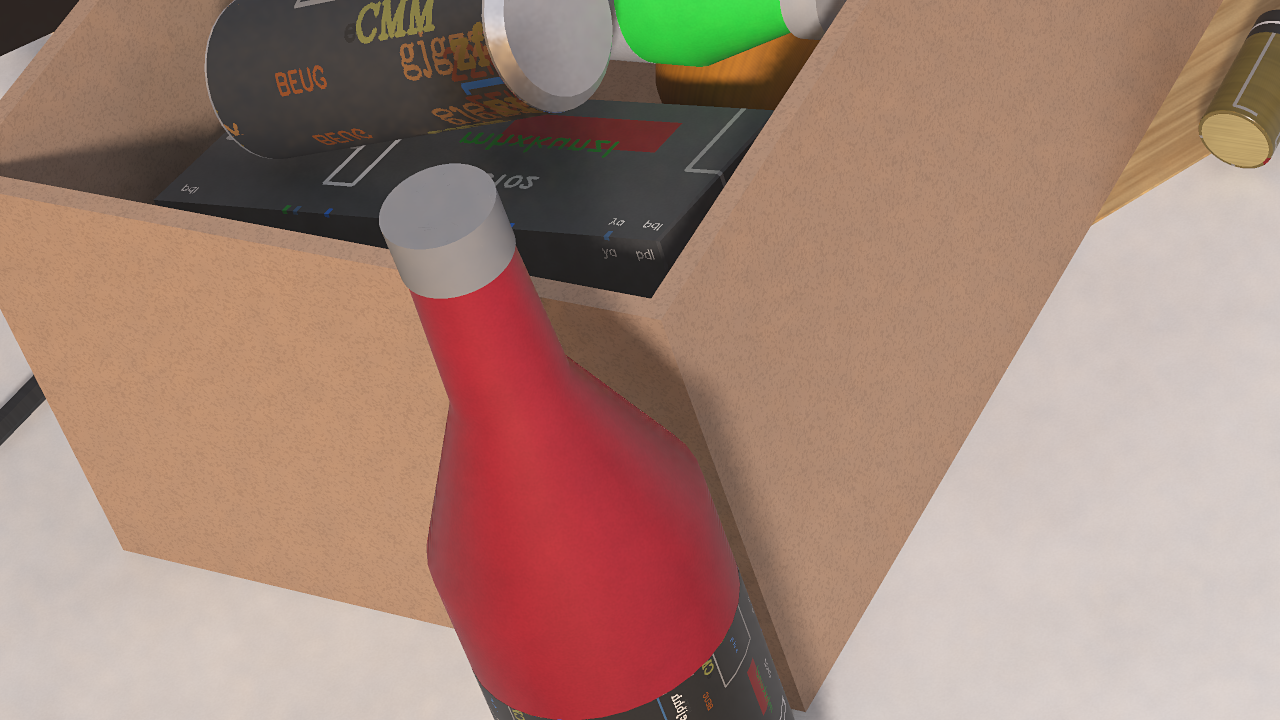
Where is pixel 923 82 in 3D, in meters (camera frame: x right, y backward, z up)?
(0.085, -1.350, 0.084)

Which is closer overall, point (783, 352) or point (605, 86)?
point (783, 352)

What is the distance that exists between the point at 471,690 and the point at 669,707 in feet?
0.766

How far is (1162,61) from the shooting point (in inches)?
58.92

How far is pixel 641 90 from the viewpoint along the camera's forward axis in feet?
5.165

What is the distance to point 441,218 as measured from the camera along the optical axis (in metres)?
1.091

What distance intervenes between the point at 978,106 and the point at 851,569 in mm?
149

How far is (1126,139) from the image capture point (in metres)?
1.482

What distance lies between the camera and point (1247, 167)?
57.81 inches

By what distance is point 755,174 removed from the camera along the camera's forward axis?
1271 mm

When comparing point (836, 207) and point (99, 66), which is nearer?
point (836, 207)

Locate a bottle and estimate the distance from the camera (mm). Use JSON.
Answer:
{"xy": [563, 499], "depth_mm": 1134}

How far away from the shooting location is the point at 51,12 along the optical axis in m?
3.093

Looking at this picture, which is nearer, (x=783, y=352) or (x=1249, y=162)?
(x=783, y=352)

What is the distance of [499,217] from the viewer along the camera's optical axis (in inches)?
43.02

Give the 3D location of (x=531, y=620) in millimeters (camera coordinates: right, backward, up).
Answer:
(-28, -1146, -67)

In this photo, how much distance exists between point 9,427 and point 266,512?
153mm

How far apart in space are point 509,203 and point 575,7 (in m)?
0.066
